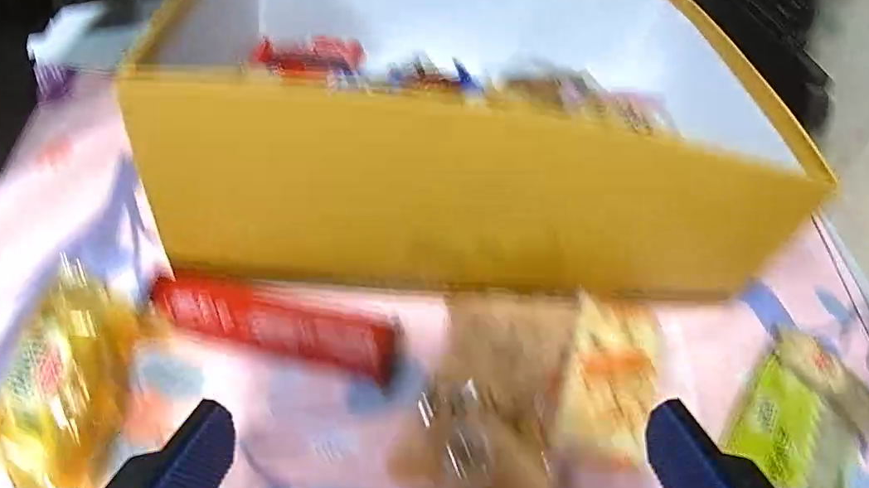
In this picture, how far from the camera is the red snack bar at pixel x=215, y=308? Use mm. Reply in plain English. The distance from the camera to the red snack bar at pixel x=215, y=308 is 212 mm.
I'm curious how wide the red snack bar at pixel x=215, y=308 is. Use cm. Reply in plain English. A gripper closing on the red snack bar at pixel x=215, y=308 needs an opening of about 2.5 cm.
